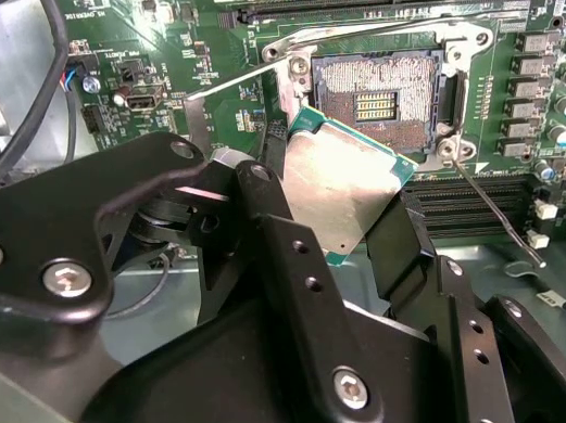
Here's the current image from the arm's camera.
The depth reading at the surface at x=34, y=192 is 3.1in.
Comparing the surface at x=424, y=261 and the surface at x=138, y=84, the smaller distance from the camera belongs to the surface at x=424, y=261.
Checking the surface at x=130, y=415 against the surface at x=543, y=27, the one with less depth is the surface at x=130, y=415.
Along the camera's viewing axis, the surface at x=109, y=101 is 8.3in out.
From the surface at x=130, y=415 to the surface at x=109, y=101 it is 7.3in.
